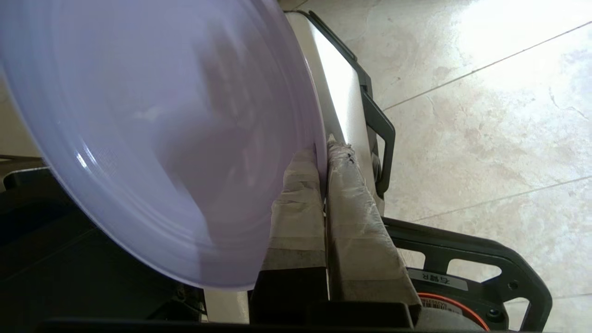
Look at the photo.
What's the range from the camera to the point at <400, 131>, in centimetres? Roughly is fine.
76

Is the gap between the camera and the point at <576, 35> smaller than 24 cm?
no

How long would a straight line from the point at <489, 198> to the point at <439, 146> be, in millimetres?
184

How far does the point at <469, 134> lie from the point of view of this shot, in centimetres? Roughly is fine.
71

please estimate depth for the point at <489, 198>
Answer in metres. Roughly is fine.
0.75

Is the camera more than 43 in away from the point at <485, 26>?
no

